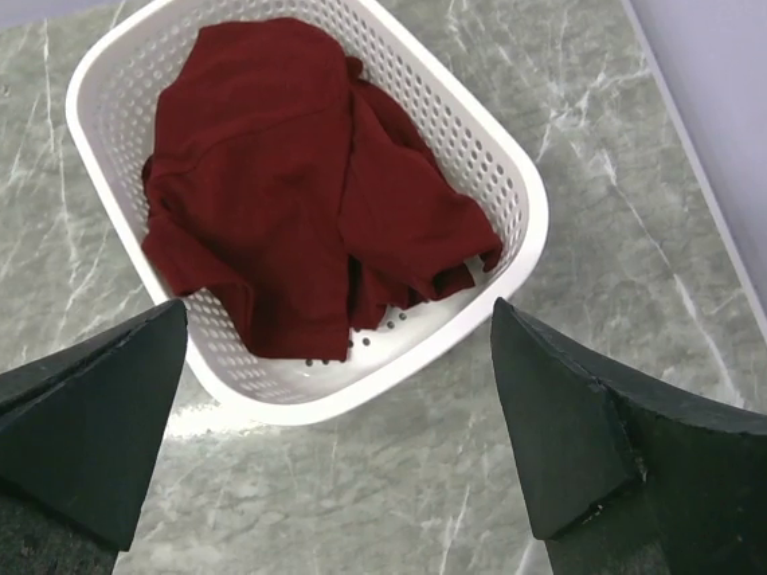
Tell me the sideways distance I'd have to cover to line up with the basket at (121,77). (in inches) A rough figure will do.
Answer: 7 left
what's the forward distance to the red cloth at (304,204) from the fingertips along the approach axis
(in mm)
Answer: 188
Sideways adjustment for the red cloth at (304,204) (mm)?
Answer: 33 left
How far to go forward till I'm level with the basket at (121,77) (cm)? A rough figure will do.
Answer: 30
